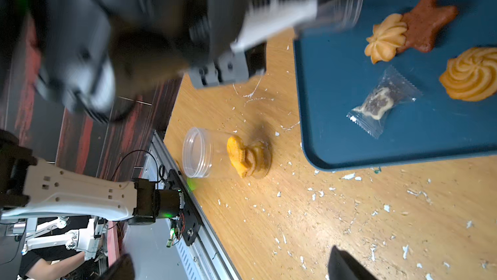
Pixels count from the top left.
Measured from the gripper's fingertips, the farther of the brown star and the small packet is the brown star.
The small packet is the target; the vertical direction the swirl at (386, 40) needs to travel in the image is down.
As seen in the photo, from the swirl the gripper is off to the left.
